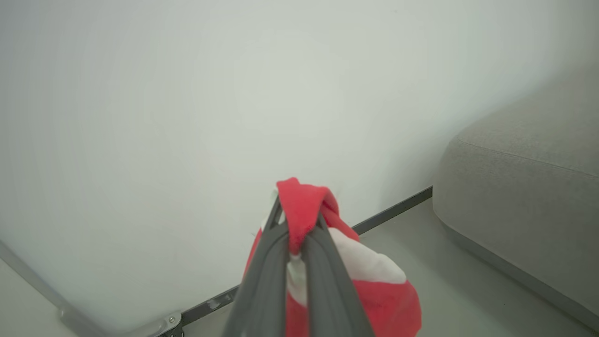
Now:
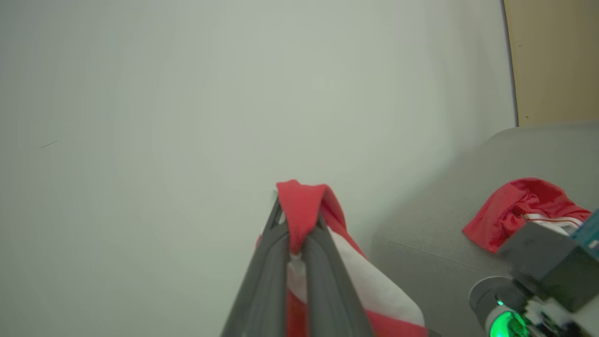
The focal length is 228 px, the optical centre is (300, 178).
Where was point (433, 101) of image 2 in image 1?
out of view
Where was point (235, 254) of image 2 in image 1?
[262, 150]
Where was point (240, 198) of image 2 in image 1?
[270, 78]
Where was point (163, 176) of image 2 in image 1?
[171, 33]
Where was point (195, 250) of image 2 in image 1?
[215, 139]
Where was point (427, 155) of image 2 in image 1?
[517, 54]
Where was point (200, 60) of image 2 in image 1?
out of view
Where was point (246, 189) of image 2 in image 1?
[279, 66]
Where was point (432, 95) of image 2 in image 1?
out of view
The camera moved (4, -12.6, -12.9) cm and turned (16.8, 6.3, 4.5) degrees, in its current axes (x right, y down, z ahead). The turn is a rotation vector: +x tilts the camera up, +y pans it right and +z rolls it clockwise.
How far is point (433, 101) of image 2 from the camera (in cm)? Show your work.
Match in image 1: out of view, so can't triangulate
Depth by eye ≈ 99.9 cm
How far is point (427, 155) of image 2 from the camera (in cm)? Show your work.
Match in image 1: (517, 54)
Lens distortion: too large to triangulate
Depth by eye ≈ 102.9 cm
